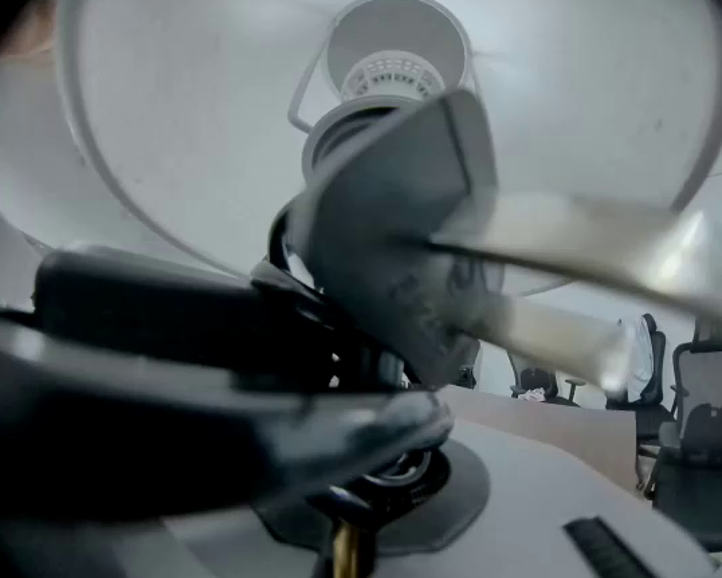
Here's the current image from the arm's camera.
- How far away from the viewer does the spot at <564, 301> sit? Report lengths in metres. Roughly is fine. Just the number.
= 1.4
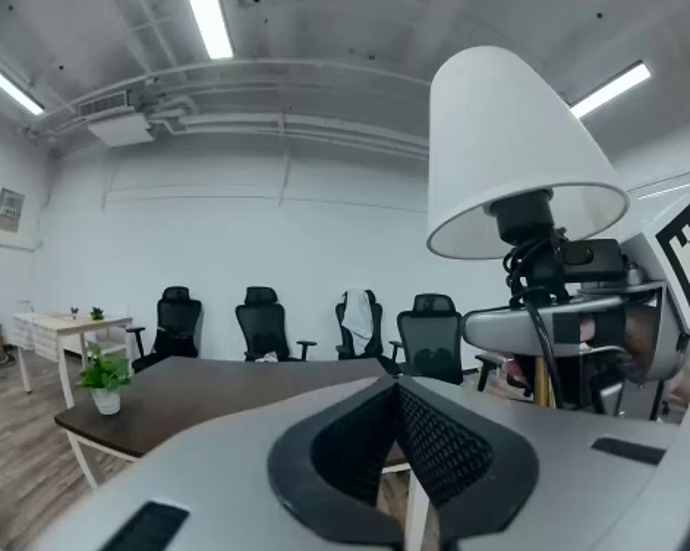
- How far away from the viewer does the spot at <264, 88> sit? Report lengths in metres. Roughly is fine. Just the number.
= 1.9
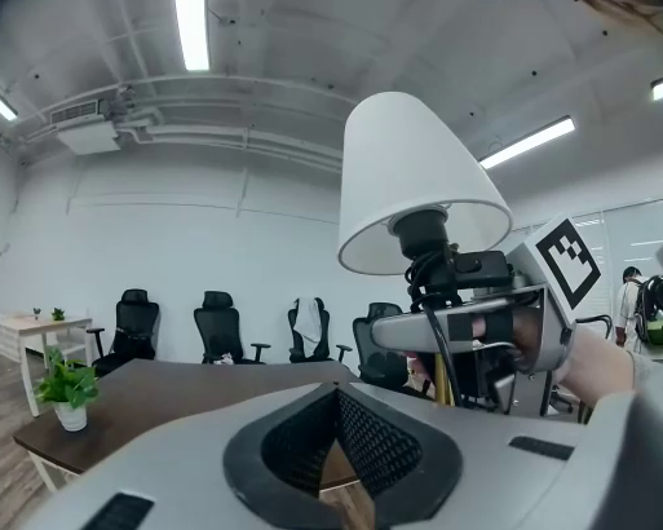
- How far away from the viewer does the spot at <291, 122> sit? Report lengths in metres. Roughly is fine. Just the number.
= 2.1
